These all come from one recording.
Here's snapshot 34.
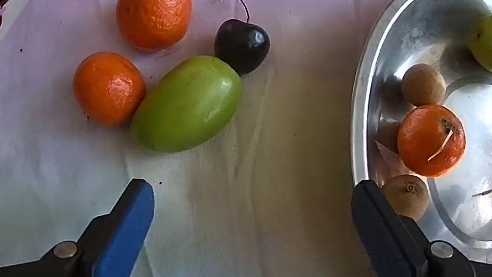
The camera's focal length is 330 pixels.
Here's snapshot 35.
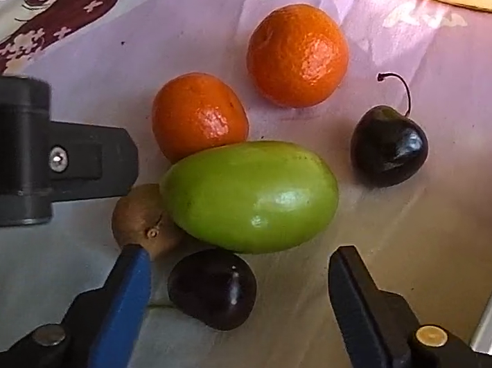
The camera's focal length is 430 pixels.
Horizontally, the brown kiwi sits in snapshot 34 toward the right.
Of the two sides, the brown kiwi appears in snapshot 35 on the left.
